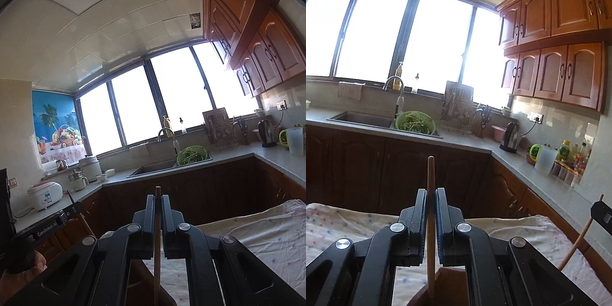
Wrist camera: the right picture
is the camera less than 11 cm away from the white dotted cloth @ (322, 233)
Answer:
No.
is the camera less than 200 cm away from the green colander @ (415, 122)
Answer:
Yes.
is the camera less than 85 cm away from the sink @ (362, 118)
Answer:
No.
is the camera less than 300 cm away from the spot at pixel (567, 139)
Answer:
Yes.
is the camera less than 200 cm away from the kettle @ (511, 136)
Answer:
Yes.
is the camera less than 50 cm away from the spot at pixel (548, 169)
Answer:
No.
